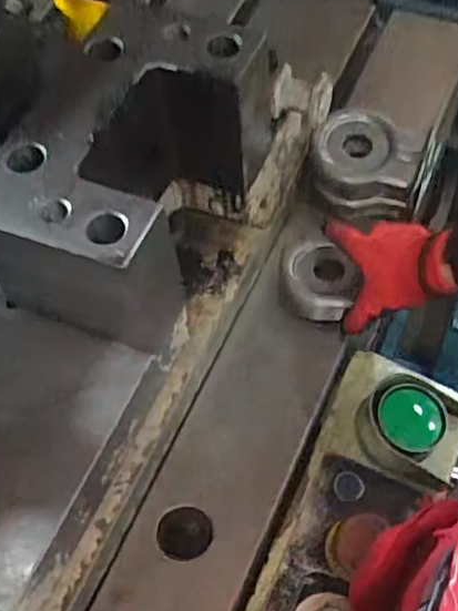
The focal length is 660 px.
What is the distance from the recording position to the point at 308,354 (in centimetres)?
67.6

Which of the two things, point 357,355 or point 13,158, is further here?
point 357,355

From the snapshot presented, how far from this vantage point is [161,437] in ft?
1.931

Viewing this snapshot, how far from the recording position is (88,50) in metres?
0.580

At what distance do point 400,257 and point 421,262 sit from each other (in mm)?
22

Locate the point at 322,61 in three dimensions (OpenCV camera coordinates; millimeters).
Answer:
(160, -389, 1227)

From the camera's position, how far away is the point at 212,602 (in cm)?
53.1

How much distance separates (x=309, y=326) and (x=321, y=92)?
20.6 centimetres

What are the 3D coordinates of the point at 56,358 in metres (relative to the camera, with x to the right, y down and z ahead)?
(-0.132, 0.044, 0.526)

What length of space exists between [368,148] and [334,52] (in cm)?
54.7

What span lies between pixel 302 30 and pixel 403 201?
48.0 cm

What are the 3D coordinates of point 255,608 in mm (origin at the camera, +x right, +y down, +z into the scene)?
(22, 259, 529)

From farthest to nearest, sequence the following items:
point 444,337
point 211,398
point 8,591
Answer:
point 444,337 → point 211,398 → point 8,591

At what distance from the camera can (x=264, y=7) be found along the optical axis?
0.996m

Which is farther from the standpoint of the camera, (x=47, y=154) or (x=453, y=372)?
(x=453, y=372)

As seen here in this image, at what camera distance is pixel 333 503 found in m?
0.580

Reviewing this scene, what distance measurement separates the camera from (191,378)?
617 mm

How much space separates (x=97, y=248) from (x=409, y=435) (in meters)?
0.396

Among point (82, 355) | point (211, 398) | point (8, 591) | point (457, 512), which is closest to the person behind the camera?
point (8, 591)

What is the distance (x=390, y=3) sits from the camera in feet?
5.528

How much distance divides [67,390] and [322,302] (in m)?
0.267

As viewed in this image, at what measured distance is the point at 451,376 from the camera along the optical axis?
39.78 inches
